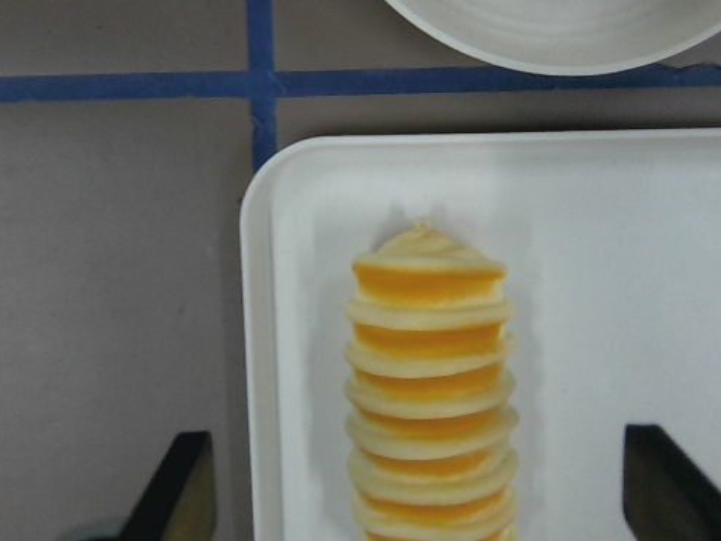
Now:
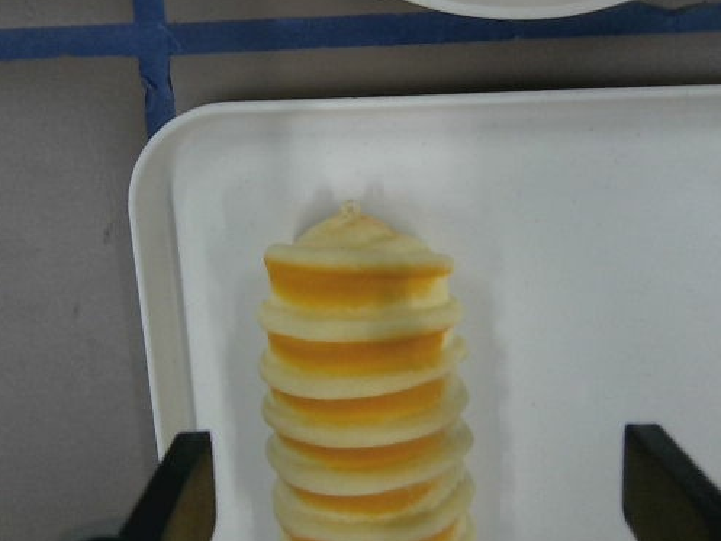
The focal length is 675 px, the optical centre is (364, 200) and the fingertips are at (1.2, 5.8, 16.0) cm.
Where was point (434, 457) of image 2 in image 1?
[491, 428]
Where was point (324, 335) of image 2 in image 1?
[408, 325]
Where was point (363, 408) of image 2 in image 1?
[437, 384]
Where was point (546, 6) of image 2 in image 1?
[581, 65]
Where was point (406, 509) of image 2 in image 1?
[469, 472]
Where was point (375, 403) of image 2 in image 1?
[447, 380]
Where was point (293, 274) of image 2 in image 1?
[382, 276]
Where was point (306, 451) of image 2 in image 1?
[386, 423]
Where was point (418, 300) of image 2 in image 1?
[482, 298]
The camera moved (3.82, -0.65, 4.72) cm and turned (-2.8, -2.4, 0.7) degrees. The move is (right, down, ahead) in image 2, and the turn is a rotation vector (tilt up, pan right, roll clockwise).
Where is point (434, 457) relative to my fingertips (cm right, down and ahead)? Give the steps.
In image 1: (491, 428)
Lens distortion: small
Corrected for the turn = (491, 428) rotated by (2.8, 2.4, -0.7) degrees = (521, 392)
Shift in x = 521 - 434 = 87 px
Pixels from centre = 521 - 364 = 157 px
Depth = (focal length * move right - pixels from centre * move ahead) / shift = (675 * 3.82 - 157 * 4.72) / 87 = (2578.5 - 741.04) / 87 = 1837.46 / 87 = 21.1 cm
Right of the camera = (x - centre x) * depth / focal length = (434 - 364) * 21.1 / 675 = 2.2 cm
Down from the camera = (y - centre y) * depth / focal length = (457 - 200) * 21.1 / 675 = 8.0 cm
Offset = (right, down, depth) - fingertips = (2.2, 8.0, 21.1) - (1.2, 5.8, 16.0) = (1.0, 2.2, 5.1) cm
Between the fingers? no
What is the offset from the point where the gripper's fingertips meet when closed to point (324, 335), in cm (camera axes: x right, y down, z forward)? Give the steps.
In image 1: (408, 325)
Lens distortion: small
Corrected for the turn = (408, 325) rotated by (2.8, 2.4, -0.7) degrees = (437, 291)
Shift in x = 437 - 324 = 113 px
Pixels from centre = 437 - 364 = 73 px
Depth = (focal length * move right - pixels from centre * move ahead) / shift = (675 * 3.82 - 73 * 4.72) / 113 = (2578.5 - 344.56) / 113 = 2233.94 / 113 = 19.8 cm
Right of the camera = (x - centre x) * depth / focal length = (324 - 364) * 19.8 / 675 = -1.2 cm
Down from the camera = (y - centre y) * depth / focal length = (335 - 200) * 19.8 / 675 = 4.0 cm
Offset = (right, down, depth) - fingertips = (-1.2, 4.0, 19.8) - (1.2, 5.8, 16.0) = (-2.4, -1.8, 3.8) cm
Between the fingers? no
